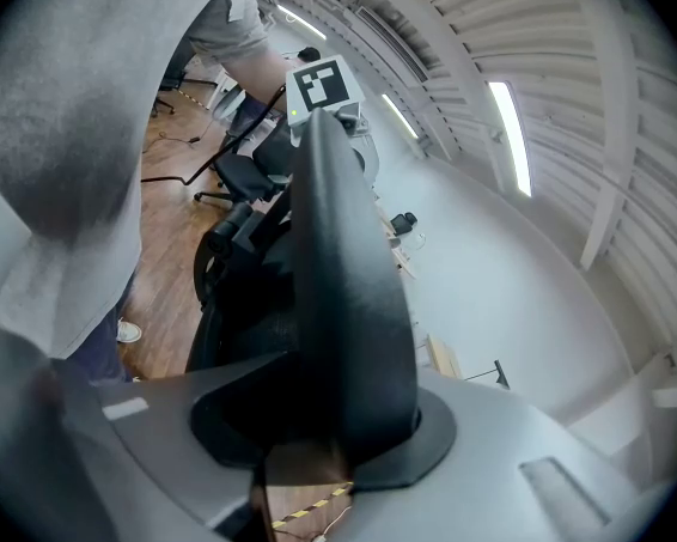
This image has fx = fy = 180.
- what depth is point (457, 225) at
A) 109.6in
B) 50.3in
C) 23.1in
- A) 109.6in
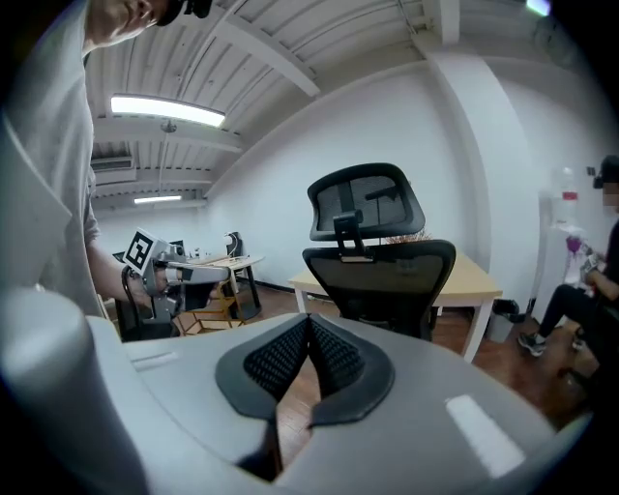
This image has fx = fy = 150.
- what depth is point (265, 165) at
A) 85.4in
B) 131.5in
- A) 85.4in
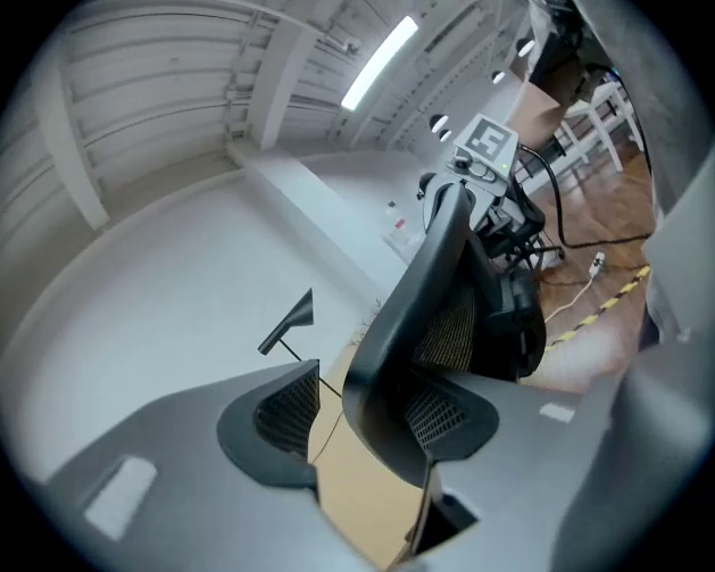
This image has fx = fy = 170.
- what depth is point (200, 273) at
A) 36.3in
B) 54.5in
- A) 36.3in
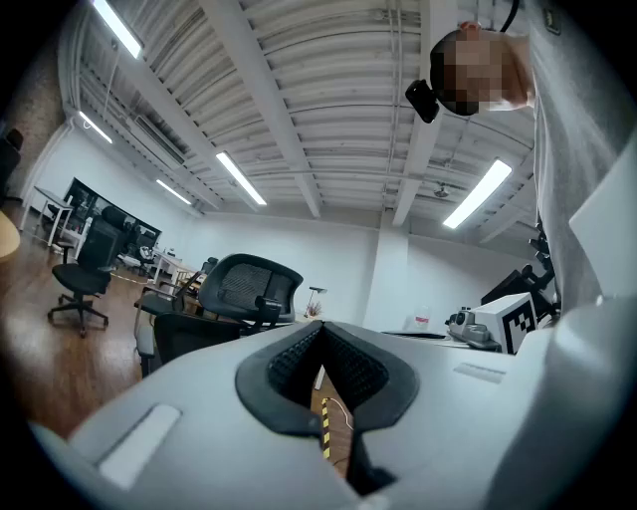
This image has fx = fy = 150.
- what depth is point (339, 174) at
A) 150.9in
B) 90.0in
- B) 90.0in
